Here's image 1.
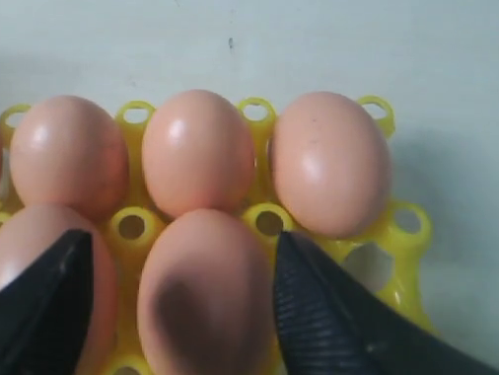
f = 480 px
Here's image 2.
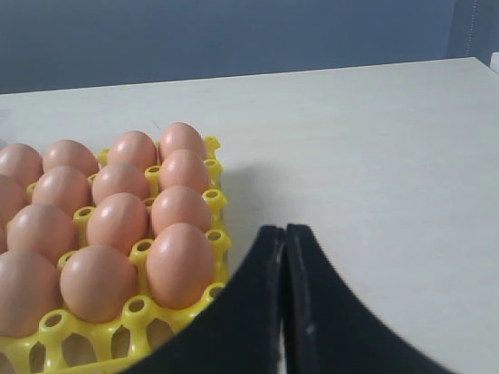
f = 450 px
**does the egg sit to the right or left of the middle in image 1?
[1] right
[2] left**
1

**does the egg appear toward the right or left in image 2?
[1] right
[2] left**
2

